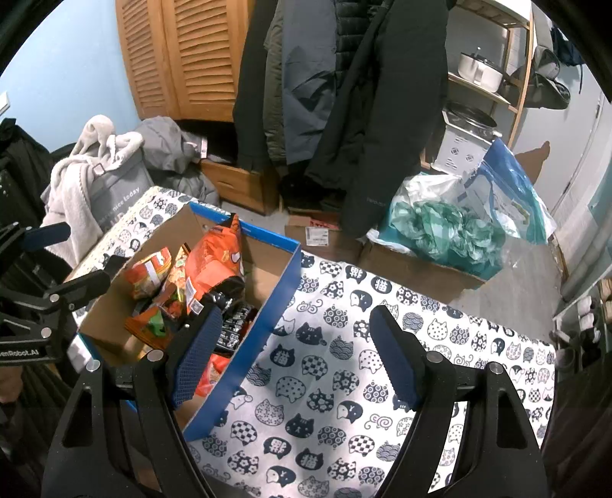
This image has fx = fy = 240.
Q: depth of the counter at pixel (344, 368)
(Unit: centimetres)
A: 31.3 centimetres
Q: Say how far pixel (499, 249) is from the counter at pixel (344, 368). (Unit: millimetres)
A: 429 millimetres
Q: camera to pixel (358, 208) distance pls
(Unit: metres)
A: 0.485 metres
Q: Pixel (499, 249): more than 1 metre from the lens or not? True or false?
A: False
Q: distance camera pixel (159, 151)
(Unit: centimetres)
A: 70.2 centimetres
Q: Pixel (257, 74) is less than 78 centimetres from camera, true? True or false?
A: True
